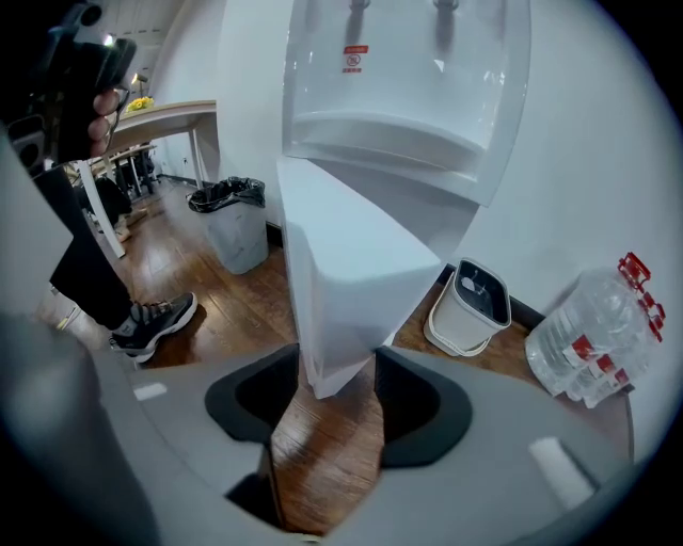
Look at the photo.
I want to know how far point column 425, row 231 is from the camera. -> The distance between the lens and point column 425, row 231 is 8.5 inches.
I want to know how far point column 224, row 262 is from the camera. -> The distance between the lens and point column 224, row 262 is 19.5 inches.
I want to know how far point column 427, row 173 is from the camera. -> The distance between the lens and point column 427, row 173 is 5.5 inches.
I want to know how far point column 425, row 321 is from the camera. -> The distance between the lens and point column 425, row 321 is 17.6 inches.
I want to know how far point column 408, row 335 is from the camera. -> The distance between the lens and point column 408, row 335 is 16.4 inches.
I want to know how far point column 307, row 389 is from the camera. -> The distance between the lens and point column 307, row 389 is 11.7 inches.
